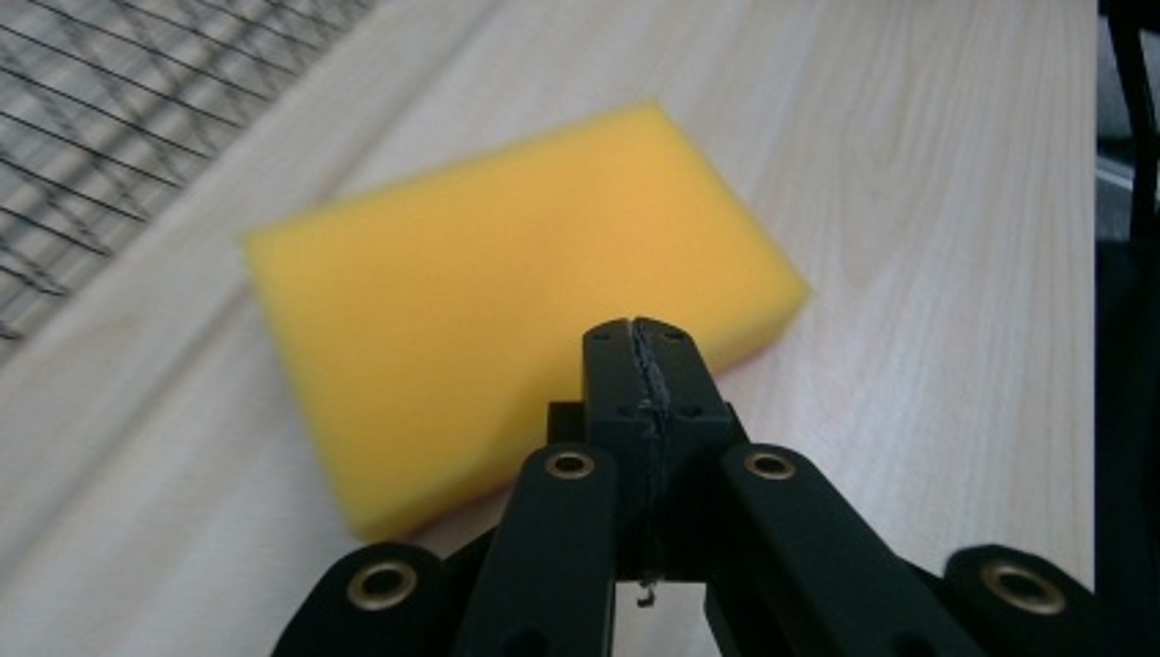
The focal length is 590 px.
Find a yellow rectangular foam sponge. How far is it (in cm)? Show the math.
Location: (436, 283)
Endpoints: (296, 394), (750, 217)
Apparent size = sqrt((750 - 296)^2 + (394 - 217)^2) = 487 px
Actual size ≈ 11.1 cm
Depth = focal length * actual size / apparent size = 590 * 11.1 / 487 = 13.4 cm
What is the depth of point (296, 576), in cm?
12.5
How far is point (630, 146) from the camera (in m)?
0.154
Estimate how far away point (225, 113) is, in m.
0.180
